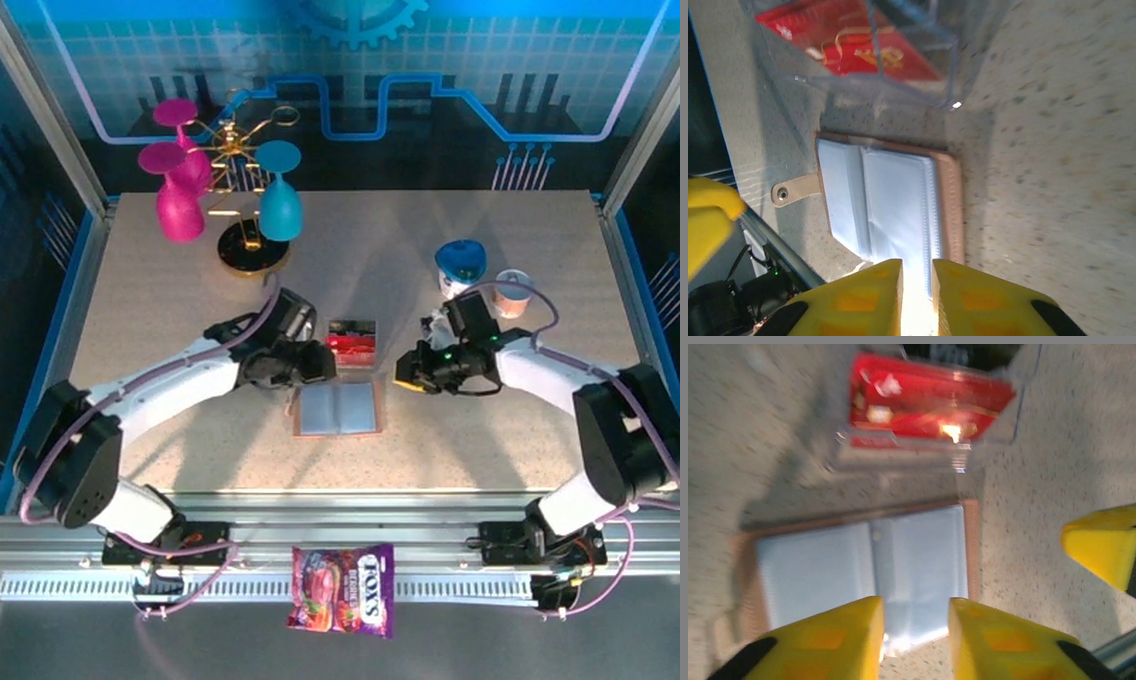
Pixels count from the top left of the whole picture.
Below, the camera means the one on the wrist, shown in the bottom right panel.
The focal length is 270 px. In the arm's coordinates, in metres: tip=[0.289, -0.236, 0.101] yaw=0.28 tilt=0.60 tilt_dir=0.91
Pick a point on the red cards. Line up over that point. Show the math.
Red cards: at (925, 403)
Spot straight below the gripper: (849, 552)
Offset right in the image ≈ 0.032 m
Offset up in the image ≈ 0.083 m
Image right, in the arm's axes = (cos(yaw), sin(yaw)) = (cos(0.28), sin(0.28)) = (0.961, 0.276)
Image up, in the arm's axes = (-sin(yaw), cos(yaw)) = (-0.276, 0.961)
Move = offset right × image right + offset up × image up = 0.032 × (0.961, 0.276) + 0.083 × (-0.276, 0.961) = (0.008, 0.089) m
Goal = tip + move = (0.289, -0.236) + (0.008, 0.089) = (0.297, -0.147) m
Distance to move = √(0.008² + 0.089²) = 0.089 m
Lined up before the move (within 0.02 m)? 0.089 ≥ 0.02, so no
